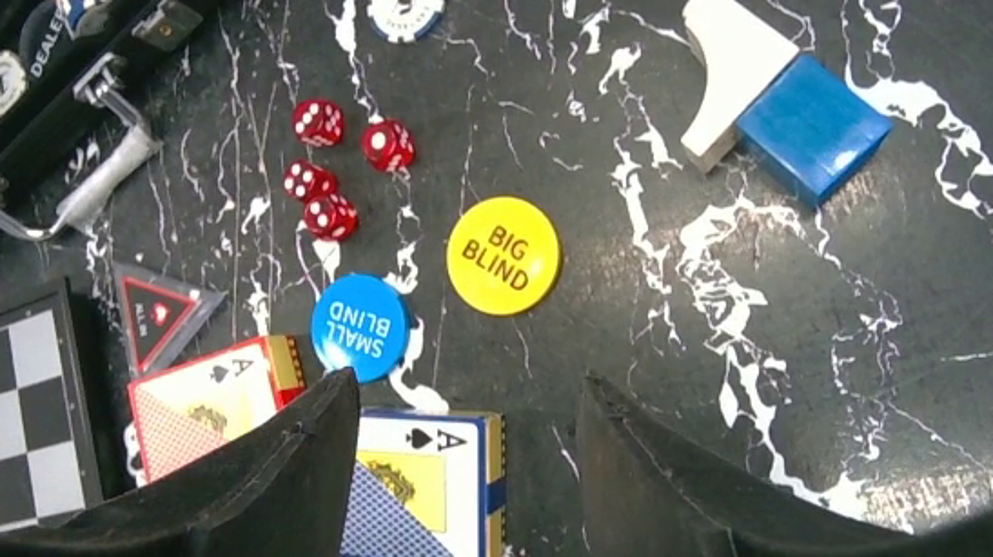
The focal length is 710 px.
The red die near (318, 124) is roughly two centimetres across.
The real-world distance between the dice near (307, 180) and the blue button near (358, 325) is approximately seven centimetres.
The blue button near (358, 325) is at a depth of thirty-three centimetres.
The dice near (307, 180) is at a depth of thirty-three centimetres.
